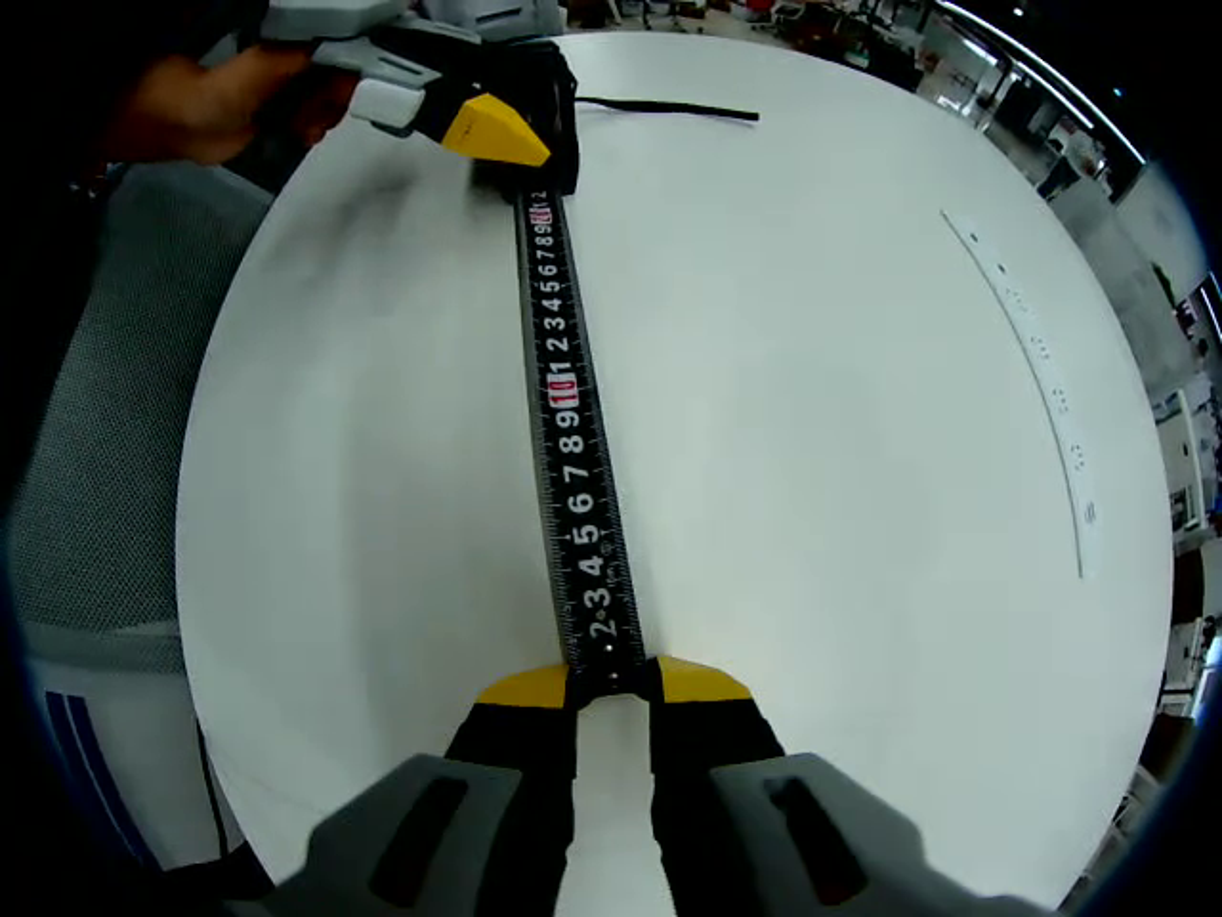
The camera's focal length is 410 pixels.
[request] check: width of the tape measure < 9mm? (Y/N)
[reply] N
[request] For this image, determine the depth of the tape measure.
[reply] 118mm
